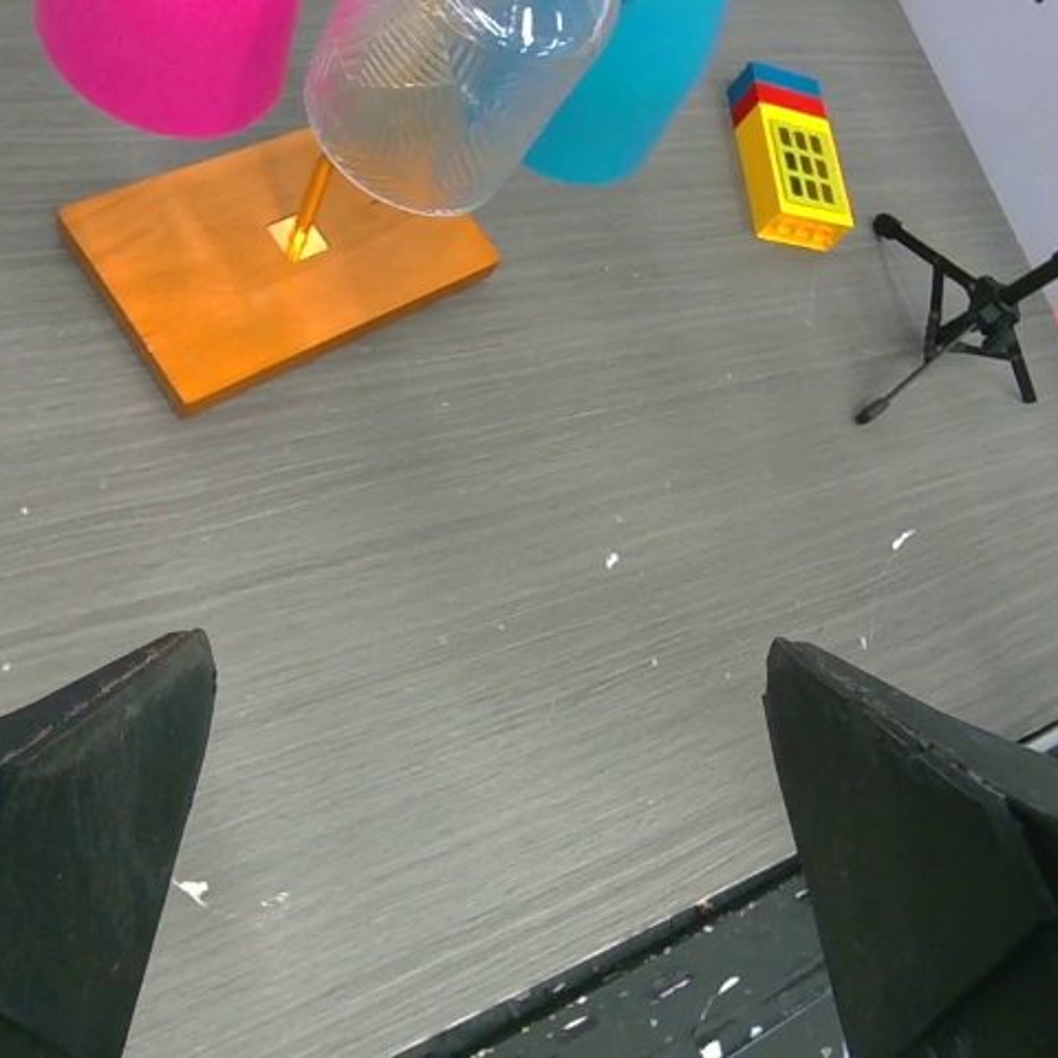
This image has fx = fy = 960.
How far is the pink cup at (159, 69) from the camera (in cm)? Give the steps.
Actual size ≈ 7.5 cm
Edges: (56, 69), (285, 69)
Size in pixels = 285 - 56 = 229 px
Distance = focal length × actual size / size in pixels = 960 × 7.5 / 229 = 31.4 cm
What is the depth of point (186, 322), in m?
0.48
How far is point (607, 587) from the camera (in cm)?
54.8
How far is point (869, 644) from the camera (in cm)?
61.1
